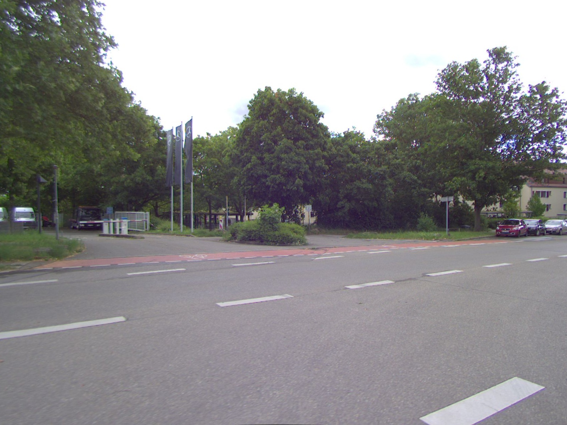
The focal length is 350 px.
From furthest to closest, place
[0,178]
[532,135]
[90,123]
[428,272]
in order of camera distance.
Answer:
[532,135]
[0,178]
[90,123]
[428,272]

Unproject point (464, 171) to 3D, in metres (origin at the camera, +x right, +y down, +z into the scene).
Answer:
(15.74, -3.41, 30.46)

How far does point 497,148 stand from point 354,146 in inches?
492

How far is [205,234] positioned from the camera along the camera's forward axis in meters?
23.2

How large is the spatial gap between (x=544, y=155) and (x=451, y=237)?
12.9 m

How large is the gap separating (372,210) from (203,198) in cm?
2626

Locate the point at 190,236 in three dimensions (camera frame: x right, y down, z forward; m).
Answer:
(-5.74, 1.45, 21.56)

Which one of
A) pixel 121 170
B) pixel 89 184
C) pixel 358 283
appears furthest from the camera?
pixel 89 184

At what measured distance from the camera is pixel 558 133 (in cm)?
2820

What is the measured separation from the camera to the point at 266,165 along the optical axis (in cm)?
2828

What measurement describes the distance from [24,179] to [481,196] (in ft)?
121

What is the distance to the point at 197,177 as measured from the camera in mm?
52135

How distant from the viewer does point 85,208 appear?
40.9 meters

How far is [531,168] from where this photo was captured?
1239 inches

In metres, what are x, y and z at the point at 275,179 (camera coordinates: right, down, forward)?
(-0.68, -2.53, 27.33)

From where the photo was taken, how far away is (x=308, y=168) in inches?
1094

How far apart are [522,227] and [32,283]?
3587 cm

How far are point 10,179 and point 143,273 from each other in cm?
2116

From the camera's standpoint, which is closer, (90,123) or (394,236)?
(90,123)

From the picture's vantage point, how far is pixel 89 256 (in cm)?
1173

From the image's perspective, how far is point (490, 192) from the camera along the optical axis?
105ft

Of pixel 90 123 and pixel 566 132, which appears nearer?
pixel 90 123

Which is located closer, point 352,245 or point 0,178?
point 352,245
